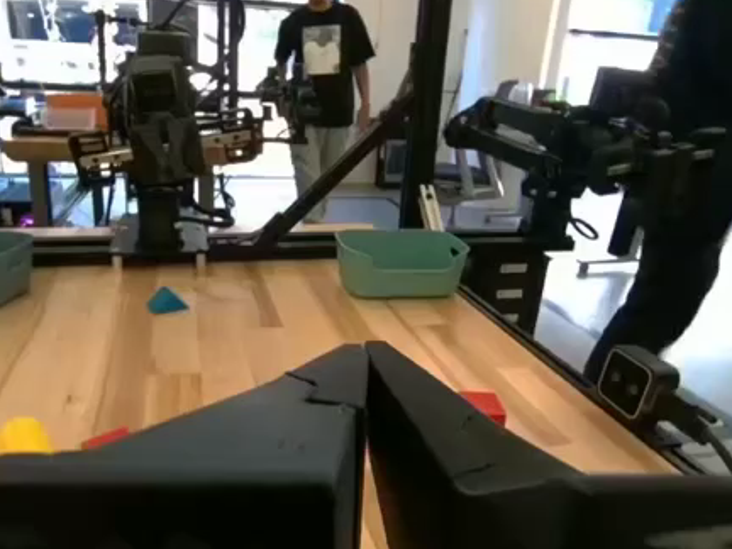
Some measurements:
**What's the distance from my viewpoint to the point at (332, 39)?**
Its depth is about 250.1 cm.

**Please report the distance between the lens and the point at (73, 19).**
It's roughly 351.6 cm from the lens.

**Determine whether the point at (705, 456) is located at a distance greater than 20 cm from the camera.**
yes

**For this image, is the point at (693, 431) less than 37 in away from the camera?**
yes

